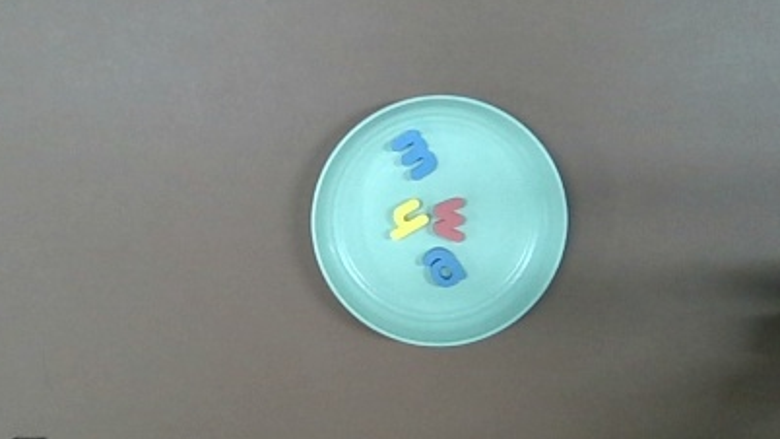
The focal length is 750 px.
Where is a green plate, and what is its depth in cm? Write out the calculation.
Location: (406, 288)
Endpoints: (349, 311), (529, 131)
Apparent span = √((529 - 349)² + (311 - 131)²) = 255 px
Real span ≈ 20.0 cm
Distance from the camera = focal length × real span / apparent span = 750 × 20.0 / 255 = 58.8 cm
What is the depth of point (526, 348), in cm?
62.4
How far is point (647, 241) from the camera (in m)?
0.608
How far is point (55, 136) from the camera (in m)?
0.628
